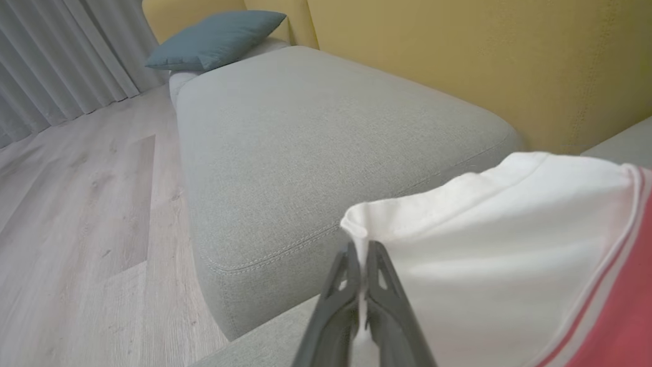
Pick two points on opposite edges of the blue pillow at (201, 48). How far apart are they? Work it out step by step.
Physical size ≈ 55.7 cm
Edges: (161, 69), (276, 11)
Size in pixels = √((276 − 161)² + (69 − 11)²) = 129 px
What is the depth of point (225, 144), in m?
0.580
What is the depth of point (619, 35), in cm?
38.5
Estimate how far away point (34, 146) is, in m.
2.190
